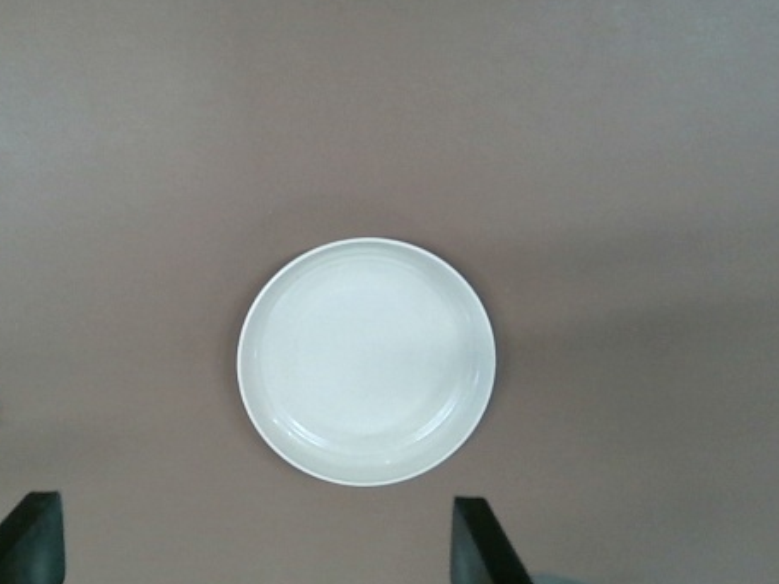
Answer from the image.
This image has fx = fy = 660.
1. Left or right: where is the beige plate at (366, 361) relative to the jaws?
right
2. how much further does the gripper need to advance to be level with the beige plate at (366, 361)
about 361 millimetres
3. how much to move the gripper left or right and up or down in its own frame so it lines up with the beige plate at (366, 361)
right by 62 millimetres / down by 55 millimetres
